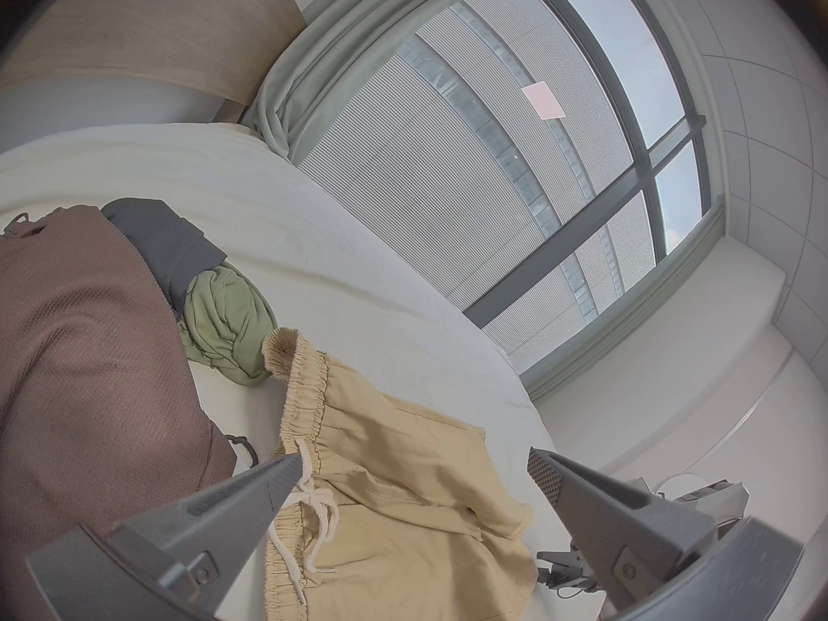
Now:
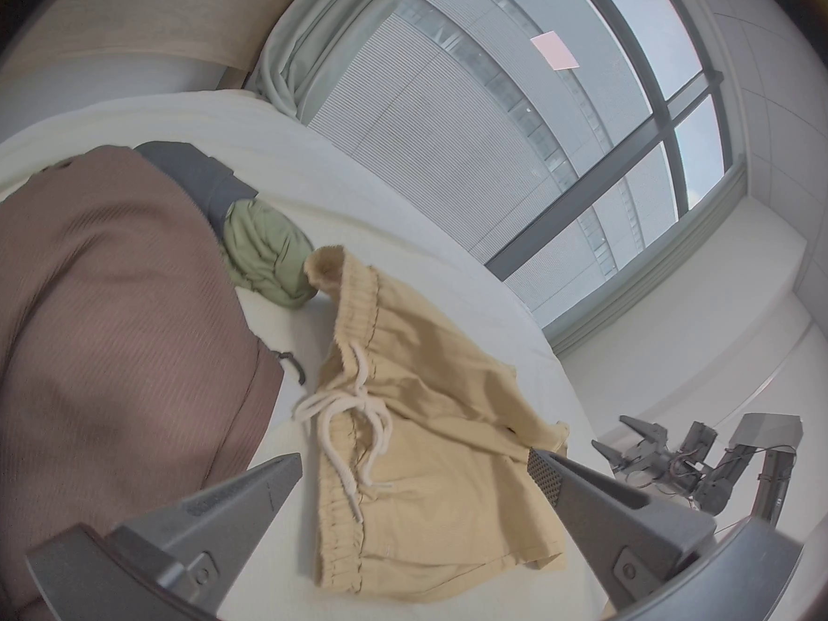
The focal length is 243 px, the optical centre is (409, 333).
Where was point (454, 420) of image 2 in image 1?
[407, 506]
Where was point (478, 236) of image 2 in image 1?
[461, 279]
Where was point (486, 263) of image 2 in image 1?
[466, 310]
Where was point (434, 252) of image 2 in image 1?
[412, 304]
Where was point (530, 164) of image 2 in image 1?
[513, 214]
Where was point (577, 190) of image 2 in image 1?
[560, 237]
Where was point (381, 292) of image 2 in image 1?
[328, 391]
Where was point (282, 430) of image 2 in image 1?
hidden
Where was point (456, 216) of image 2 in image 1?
[439, 262]
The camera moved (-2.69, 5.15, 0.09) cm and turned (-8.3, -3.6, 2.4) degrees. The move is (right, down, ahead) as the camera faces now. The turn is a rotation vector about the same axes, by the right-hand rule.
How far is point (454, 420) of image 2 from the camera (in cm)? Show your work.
Match in image 1: (407, 506)
Lens distortion: too large to triangulate
Estimated depth ≈ 23.3 cm
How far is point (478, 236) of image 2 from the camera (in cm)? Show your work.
Match in image 1: (461, 279)
Lens distortion: small
With the camera's turn undone = (461, 279) rotated by (8.3, 3.6, -2.4) degrees = (477, 237)
Disparity in x = 477 − 478 = -1 px, too small to triangulate
Estimated depth ≈ 133.7 cm
